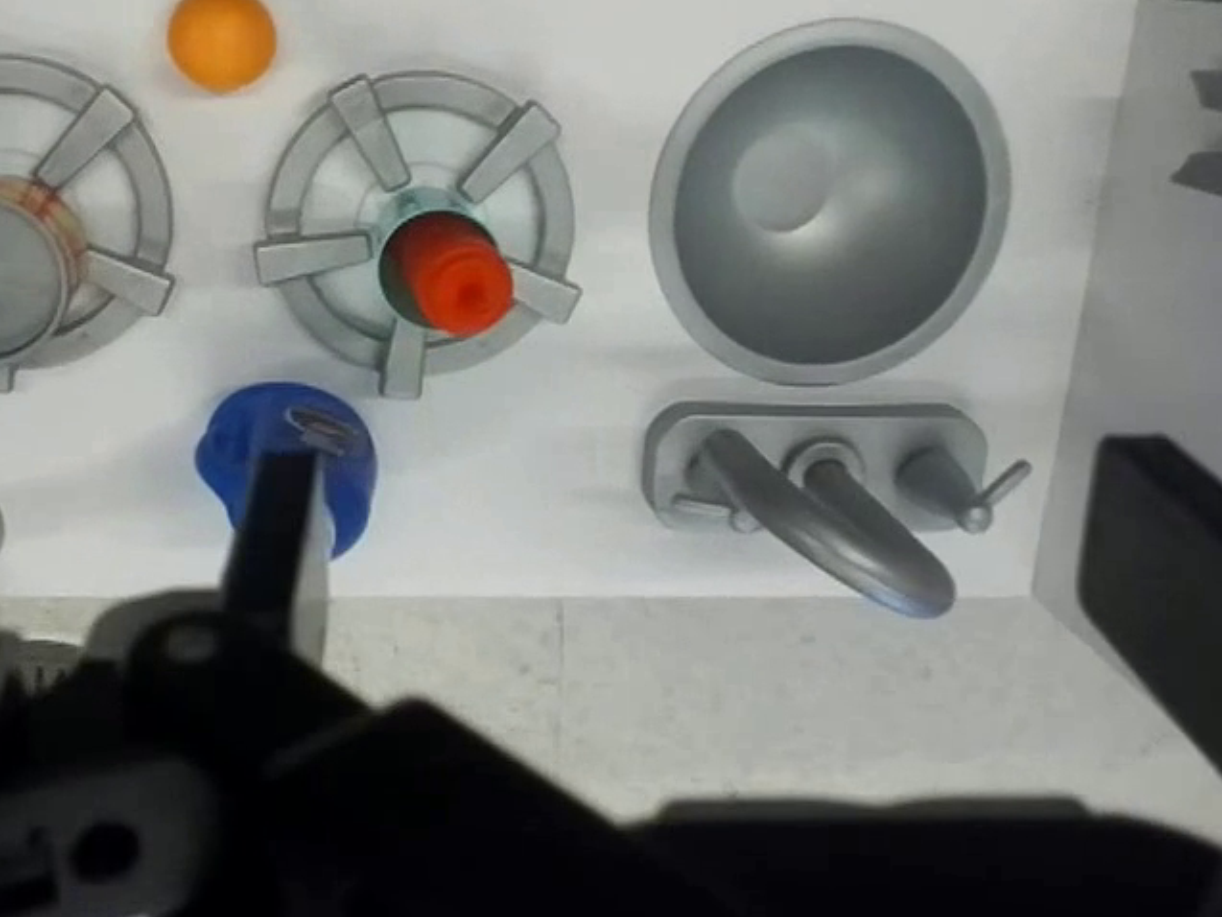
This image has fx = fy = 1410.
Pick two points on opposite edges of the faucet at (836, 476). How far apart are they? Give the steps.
Physical size ≈ 14.8 cm
Edges: (671, 411), (975, 531)
Size in pixels = sqrt((975 - 671)^2 + (531 - 411)^2) = 327 px
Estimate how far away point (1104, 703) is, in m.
1.256
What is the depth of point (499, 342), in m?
0.632
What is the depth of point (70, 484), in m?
0.639
